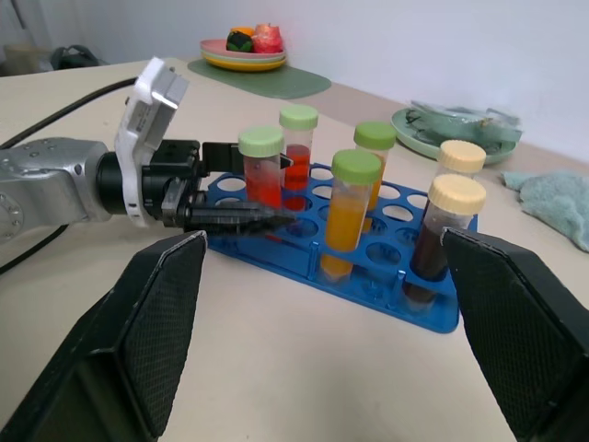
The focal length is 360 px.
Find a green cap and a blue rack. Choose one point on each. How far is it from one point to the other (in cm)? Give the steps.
Green cap: pixel (375, 135), depth: about 28.8 cm
Blue rack: pixel (291, 252), depth: about 29.9 cm
Difference across the image: about 11.5 cm
Depth difference = 29.9 - 28.8 = 1.1 cm
Total distance = sqrt(difference across the image^2 + depth difference^2) = sqrt(11.5^2 + 1.1^2) = 11.6 cm
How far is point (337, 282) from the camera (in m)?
0.299
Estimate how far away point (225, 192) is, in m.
0.338
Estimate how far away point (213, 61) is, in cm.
77.3
